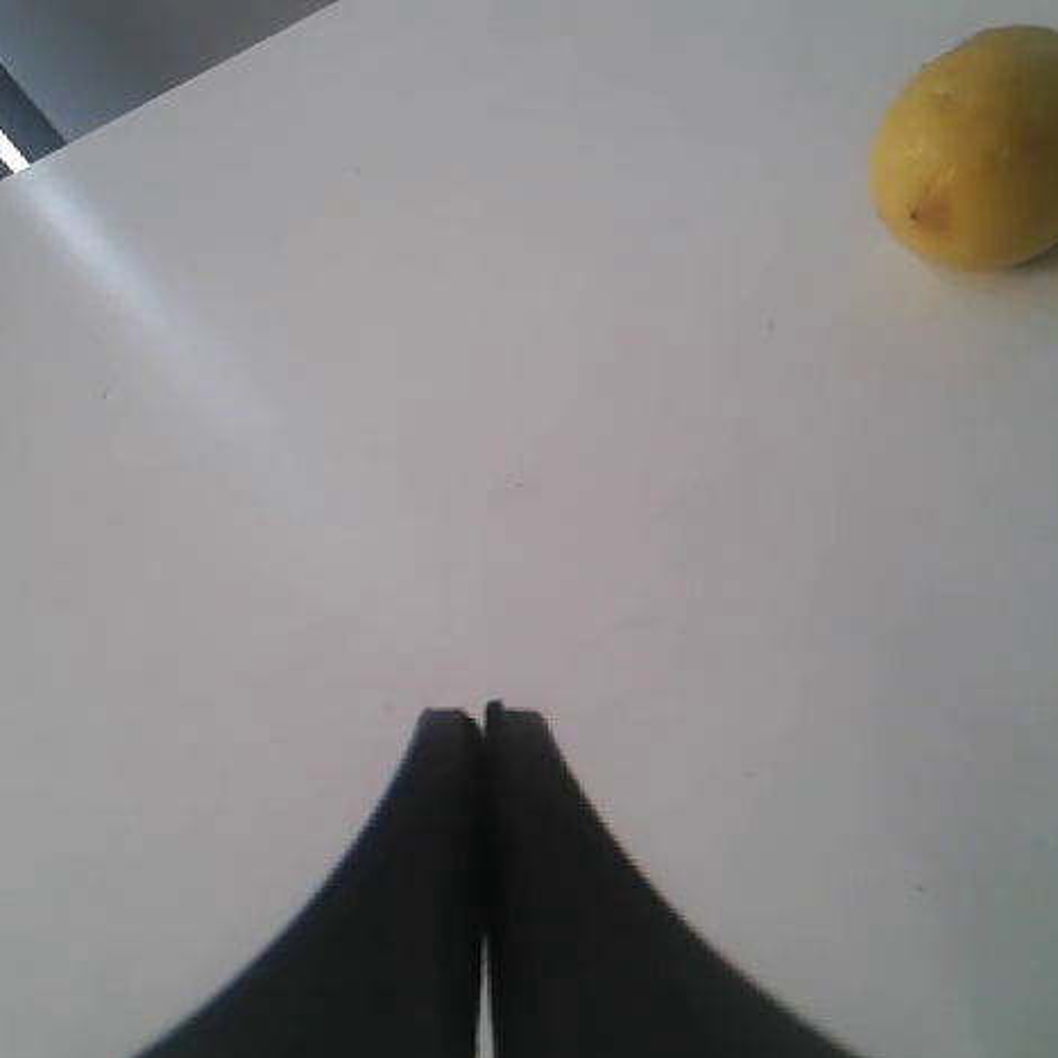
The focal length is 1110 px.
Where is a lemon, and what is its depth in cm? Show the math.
Pixel: (995, 148)
Edges: (941, 58), (1055, 248)
Apparent size = sqrt((1055 - 941)^2 + (248 - 58)^2) = 222 px
Actual size ≈ 5.6 cm
Distance from the camera = focal length * actual size / apparent size = 1110 * 5.6 / 222 = 28.0 cm
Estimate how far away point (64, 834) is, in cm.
31.9
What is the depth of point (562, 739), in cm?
26.5
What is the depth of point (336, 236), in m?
0.490
